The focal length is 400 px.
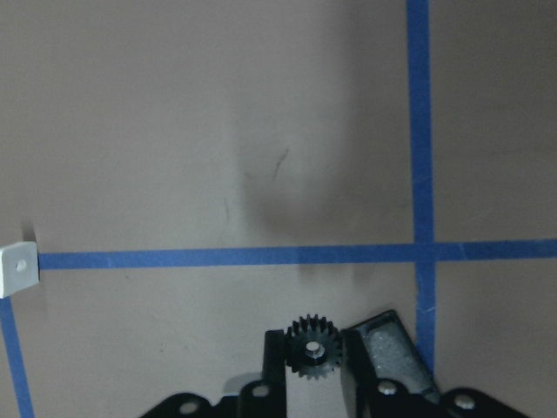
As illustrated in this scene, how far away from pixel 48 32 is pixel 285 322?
0.642 feet

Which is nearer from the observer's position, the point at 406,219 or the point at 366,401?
the point at 366,401

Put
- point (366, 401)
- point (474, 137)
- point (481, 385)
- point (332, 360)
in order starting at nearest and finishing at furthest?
point (366, 401), point (332, 360), point (474, 137), point (481, 385)

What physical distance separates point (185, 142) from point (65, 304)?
0.397 feet

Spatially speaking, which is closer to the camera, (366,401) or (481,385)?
(366,401)

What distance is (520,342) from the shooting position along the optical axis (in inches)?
8.31

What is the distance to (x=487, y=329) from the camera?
0.694 feet

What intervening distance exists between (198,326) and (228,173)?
0.09 metres

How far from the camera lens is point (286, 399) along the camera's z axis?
0.11 metres

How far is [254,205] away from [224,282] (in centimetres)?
4.7

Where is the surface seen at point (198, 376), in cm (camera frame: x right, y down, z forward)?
(-4.8, 9.7, 23.5)

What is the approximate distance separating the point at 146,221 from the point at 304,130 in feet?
0.32

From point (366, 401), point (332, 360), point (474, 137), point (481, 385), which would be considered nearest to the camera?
point (366, 401)

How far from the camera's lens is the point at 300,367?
12.8cm

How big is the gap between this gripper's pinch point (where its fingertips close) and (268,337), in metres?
0.02

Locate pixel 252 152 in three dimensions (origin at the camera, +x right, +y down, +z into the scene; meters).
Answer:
(-0.014, -0.030, 0.206)

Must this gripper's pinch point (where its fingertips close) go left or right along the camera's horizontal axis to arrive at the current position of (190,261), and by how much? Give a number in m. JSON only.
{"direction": "left", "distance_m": 0.062}

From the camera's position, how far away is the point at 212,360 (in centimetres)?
23.2

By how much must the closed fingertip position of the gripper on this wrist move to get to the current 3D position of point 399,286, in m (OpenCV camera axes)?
(0.050, -0.018, 0.051)

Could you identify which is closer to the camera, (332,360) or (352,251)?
(332,360)

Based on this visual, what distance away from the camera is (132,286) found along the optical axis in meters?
0.23

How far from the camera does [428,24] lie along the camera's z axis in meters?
0.19

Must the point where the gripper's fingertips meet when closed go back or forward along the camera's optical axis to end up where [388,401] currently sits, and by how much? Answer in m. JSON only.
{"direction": "back", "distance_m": 0.053}

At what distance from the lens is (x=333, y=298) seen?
0.22m

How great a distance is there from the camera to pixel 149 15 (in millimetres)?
198

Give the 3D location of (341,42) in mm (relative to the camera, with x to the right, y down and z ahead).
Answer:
(29, -80, 191)

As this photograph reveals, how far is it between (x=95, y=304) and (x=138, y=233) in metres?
0.05
